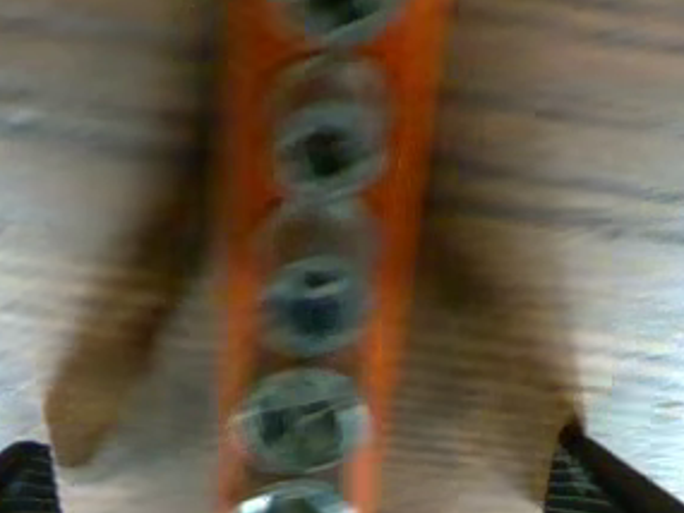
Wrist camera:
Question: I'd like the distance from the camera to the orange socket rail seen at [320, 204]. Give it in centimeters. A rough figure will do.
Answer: 6 centimeters

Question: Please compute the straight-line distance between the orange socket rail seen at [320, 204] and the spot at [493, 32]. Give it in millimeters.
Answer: 25 millimeters

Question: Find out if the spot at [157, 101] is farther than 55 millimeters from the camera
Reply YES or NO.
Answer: YES

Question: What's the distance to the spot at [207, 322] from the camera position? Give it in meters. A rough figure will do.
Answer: 0.09 meters

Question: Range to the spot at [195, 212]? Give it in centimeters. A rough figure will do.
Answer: 8 centimeters

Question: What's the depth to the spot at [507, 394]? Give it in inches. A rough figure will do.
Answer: 4 inches

